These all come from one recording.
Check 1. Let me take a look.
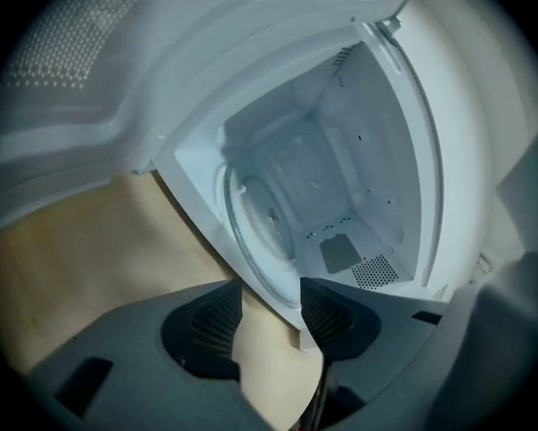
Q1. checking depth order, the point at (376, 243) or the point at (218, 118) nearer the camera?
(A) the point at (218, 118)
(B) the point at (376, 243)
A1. (A)

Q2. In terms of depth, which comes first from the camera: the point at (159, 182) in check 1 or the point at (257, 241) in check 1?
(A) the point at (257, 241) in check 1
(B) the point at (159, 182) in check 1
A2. (B)

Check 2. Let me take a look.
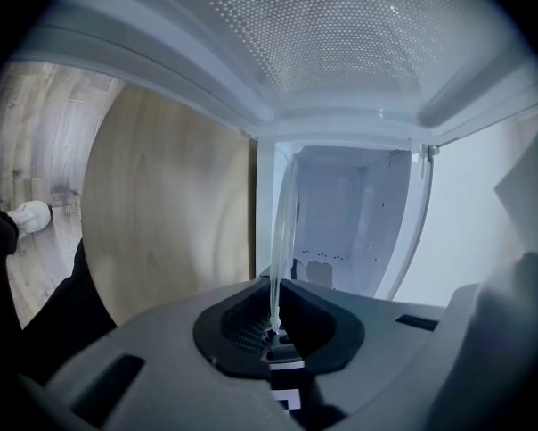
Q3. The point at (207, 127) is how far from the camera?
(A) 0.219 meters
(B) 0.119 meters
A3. (B)

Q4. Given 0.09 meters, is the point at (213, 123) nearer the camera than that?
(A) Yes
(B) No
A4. (B)

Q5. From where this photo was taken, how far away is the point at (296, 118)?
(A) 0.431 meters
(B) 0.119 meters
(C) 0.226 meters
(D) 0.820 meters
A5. (B)

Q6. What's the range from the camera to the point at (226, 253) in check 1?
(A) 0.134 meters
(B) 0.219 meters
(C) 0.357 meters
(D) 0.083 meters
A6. (A)

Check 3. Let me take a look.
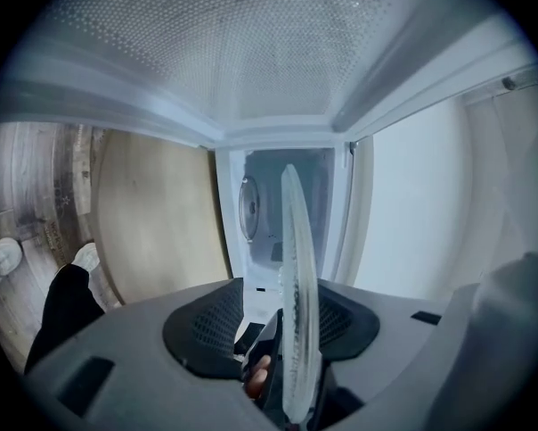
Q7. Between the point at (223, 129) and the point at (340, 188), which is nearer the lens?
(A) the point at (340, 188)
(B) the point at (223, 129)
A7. (B)

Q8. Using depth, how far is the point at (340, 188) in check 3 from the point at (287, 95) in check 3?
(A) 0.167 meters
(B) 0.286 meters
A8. (A)

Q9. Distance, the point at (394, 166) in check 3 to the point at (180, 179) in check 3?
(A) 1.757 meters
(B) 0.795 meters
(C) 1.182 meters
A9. (C)

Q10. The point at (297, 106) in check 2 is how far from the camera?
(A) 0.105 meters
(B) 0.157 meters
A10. (A)

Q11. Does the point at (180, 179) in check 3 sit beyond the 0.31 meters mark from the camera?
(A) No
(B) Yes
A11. (A)

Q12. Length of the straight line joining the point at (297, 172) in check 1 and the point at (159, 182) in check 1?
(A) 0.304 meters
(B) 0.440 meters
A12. (A)

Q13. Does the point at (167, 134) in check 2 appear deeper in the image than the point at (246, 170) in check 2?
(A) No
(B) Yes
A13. (A)

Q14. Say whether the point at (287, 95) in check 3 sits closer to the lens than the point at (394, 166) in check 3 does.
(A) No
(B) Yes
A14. (B)

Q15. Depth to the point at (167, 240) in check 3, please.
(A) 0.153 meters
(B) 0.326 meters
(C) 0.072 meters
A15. (A)

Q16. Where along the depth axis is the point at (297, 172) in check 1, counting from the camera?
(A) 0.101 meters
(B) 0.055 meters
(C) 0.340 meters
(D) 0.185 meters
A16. (C)

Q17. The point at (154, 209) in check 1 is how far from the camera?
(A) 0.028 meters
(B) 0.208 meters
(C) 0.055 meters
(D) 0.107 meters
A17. (D)

